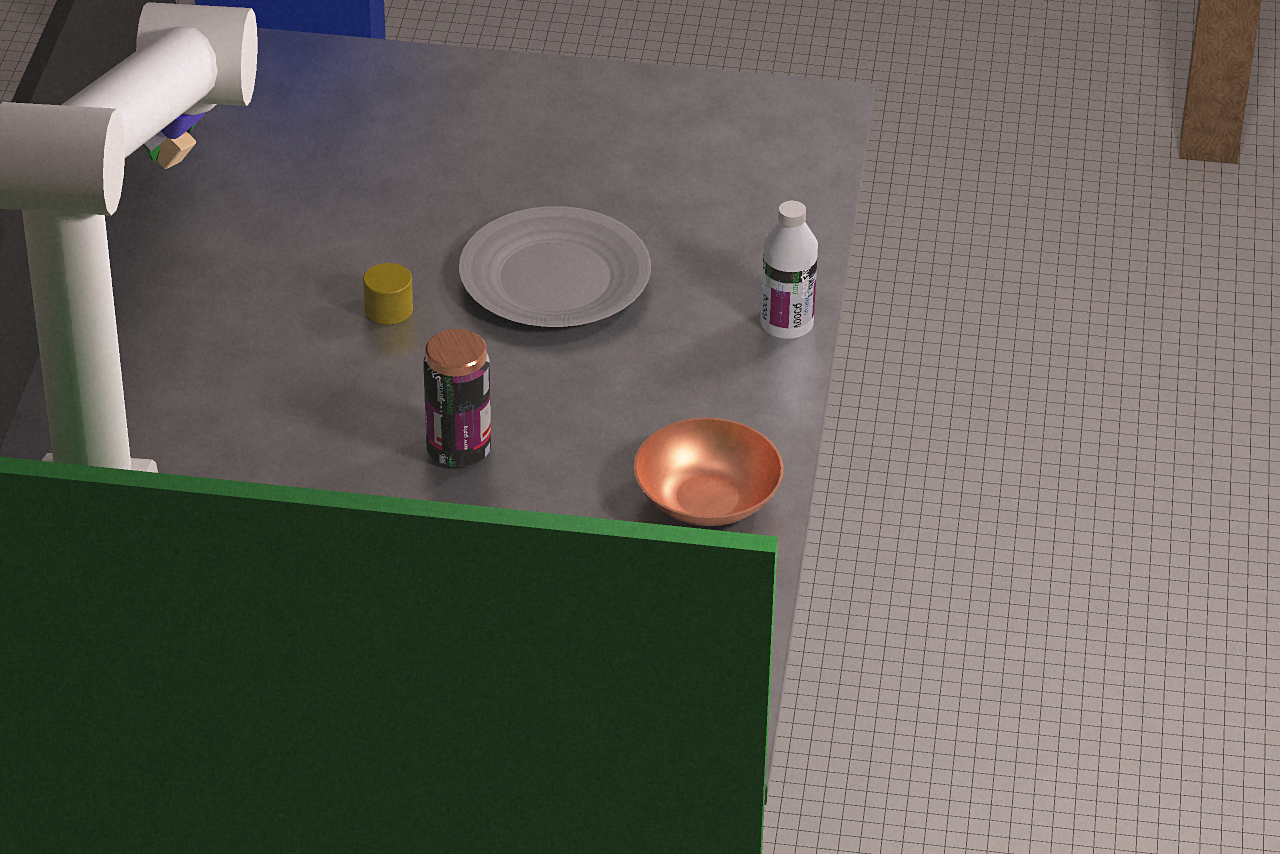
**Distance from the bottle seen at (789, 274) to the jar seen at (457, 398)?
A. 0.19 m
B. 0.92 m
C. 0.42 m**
C. 0.42 m

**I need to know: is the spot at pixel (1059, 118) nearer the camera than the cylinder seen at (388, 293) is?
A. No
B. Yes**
A. No

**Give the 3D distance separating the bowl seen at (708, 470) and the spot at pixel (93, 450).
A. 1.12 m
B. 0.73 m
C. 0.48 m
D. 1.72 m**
B. 0.73 m

